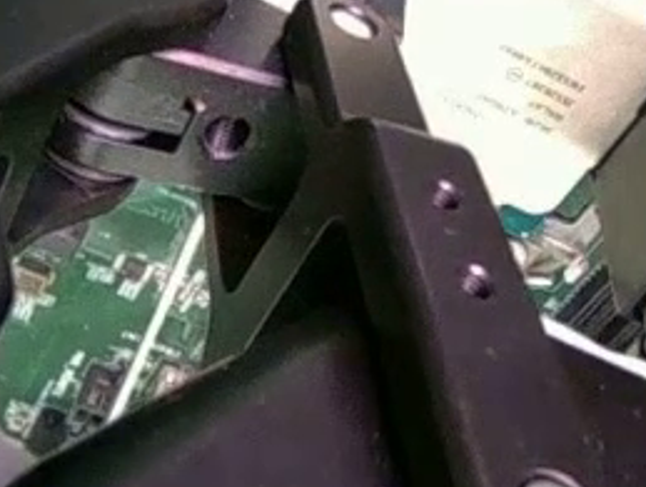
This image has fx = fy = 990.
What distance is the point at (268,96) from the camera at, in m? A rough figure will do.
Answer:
0.11 m.
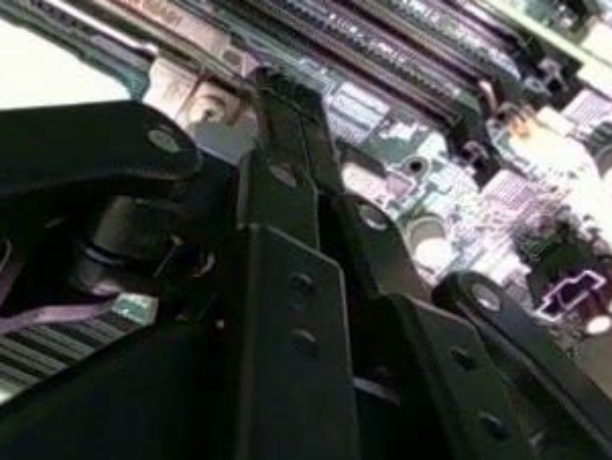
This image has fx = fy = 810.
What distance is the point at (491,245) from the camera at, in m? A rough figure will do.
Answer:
0.19 m.
